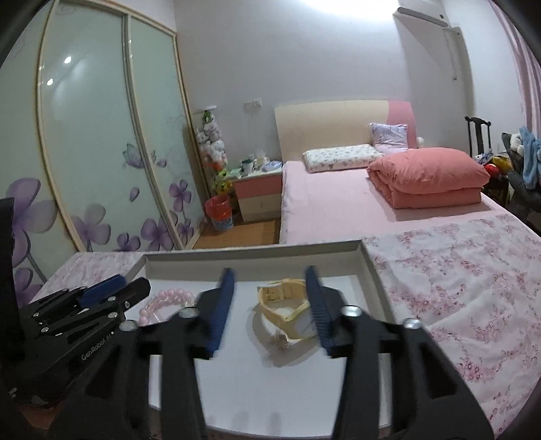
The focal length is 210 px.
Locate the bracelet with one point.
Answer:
[162, 305]

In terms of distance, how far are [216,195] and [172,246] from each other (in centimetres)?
82.9

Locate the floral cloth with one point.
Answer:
(456, 288)

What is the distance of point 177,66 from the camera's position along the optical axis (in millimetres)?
1604

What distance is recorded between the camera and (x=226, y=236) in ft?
6.213

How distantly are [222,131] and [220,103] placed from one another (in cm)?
31.5

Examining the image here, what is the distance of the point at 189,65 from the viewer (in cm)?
167.1

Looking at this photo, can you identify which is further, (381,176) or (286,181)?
(286,181)

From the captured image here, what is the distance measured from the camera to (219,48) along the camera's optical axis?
1579 mm

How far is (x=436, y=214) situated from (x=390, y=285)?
94.5cm

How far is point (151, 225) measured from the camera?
133.4 cm

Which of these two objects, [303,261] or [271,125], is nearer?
[303,261]

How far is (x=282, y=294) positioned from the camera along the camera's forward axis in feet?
0.693

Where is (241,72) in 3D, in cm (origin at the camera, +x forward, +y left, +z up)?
(170.6, 28.5, 148.4)

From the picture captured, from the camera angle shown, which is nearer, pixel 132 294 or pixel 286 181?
pixel 132 294

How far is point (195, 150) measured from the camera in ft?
6.708

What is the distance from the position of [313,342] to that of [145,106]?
5.800 ft

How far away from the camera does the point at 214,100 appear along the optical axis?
6.087 feet

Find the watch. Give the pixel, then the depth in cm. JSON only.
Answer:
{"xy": [283, 301], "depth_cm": 21.0}

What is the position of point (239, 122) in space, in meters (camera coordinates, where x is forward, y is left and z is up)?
(1.951, 0.316, 0.993)
